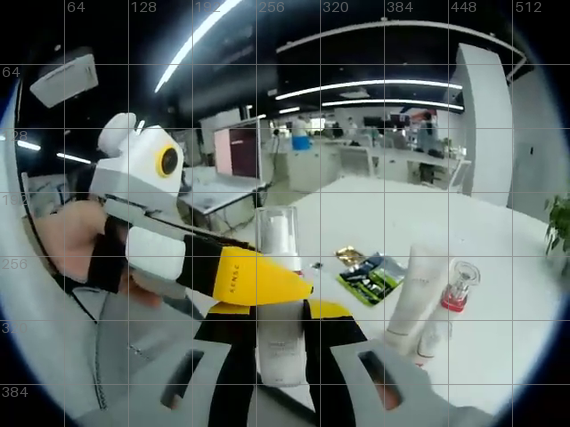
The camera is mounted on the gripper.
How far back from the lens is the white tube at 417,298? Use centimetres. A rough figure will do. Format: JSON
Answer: {"value_cm": 17}
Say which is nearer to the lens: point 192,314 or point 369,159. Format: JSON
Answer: {"value": "point 192,314"}
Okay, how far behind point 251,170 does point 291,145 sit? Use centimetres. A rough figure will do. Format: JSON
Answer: {"value_cm": 258}
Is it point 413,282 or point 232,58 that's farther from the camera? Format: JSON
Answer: {"value": "point 232,58"}
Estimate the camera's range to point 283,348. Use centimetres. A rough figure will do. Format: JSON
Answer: {"value_cm": 9}
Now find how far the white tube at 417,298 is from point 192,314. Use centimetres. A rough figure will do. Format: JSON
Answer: {"value_cm": 40}
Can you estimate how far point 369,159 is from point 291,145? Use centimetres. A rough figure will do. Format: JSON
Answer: {"value_cm": 180}
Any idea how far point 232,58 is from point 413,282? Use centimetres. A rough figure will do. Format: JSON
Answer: {"value_cm": 77}
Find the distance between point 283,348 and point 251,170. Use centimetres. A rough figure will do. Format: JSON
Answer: {"value_cm": 66}
